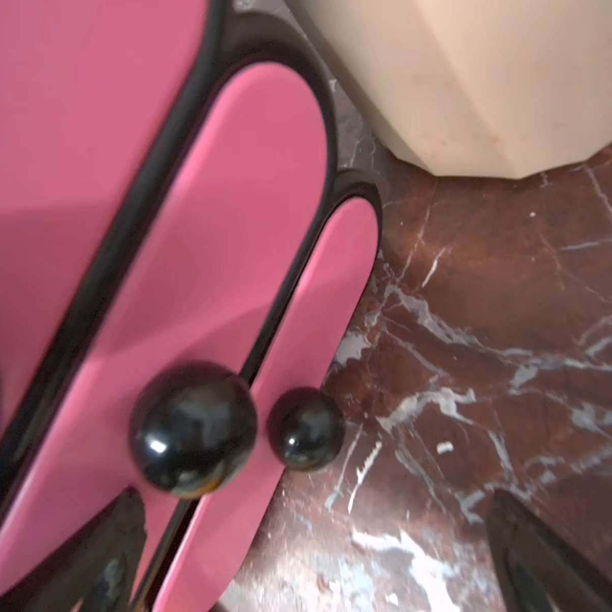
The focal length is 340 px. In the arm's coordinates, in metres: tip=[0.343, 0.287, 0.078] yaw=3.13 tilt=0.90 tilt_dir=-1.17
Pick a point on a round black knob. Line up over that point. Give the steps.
Round black knob: pixel (204, 438)
Spot straight below the gripper: (381, 481)
Error right in the picture: about -0.014 m
Error up in the picture: about 0.016 m
Picture right, in the arm's axes = (cos(yaw), sin(yaw)) = (cos(3.13), sin(3.13)) = (-1.000, 0.012)
Picture up, in the arm's axes = (-sin(yaw), cos(yaw)) = (-0.012, -1.000)
Move = error right * picture right + error up * picture up = -0.014 * (-1.000, 0.012) + 0.016 * (-0.012, -1.000) = (0.014, -0.016) m
Target = tip + move = (0.343, 0.287) + (0.014, -0.016) = (0.357, 0.271) m
Length of the move = sqrt(0.014^2 + (-0.016)^2) = 0.021 m
Lined up before the move (within 0.02 m)? 0.021 >= 0.02, so no
